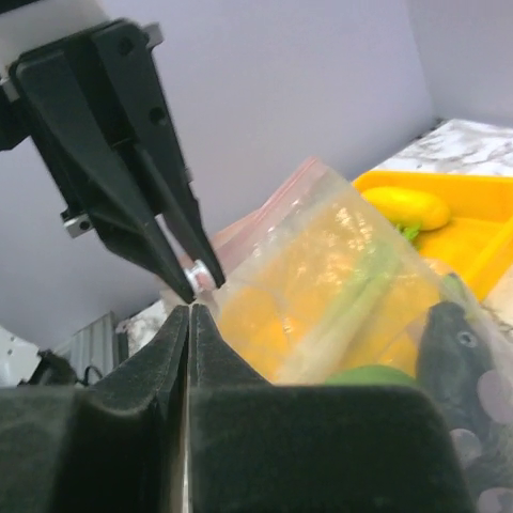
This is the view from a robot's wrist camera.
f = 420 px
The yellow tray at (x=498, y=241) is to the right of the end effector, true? Yes
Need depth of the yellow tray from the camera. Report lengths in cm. Roughly 41.3 centimetres
